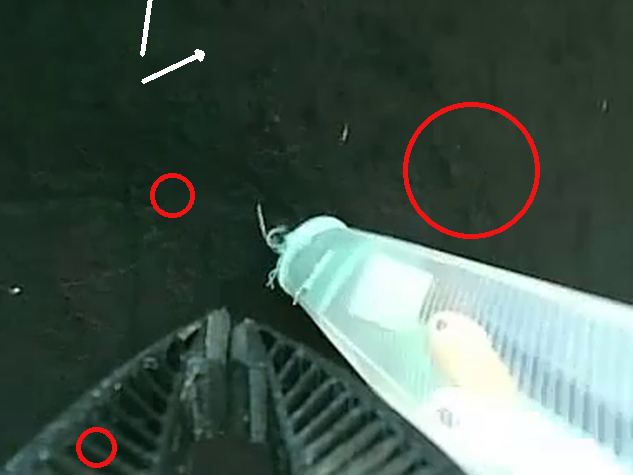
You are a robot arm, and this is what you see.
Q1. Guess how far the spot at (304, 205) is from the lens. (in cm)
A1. 23.5 cm

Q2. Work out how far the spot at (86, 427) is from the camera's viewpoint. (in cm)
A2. 10.4 cm

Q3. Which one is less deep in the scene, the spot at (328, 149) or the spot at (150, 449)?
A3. the spot at (150, 449)

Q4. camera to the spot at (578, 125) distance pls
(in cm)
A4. 23.2 cm

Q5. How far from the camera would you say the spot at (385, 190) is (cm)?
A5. 23.4 cm

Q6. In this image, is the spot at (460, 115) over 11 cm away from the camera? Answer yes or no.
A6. yes

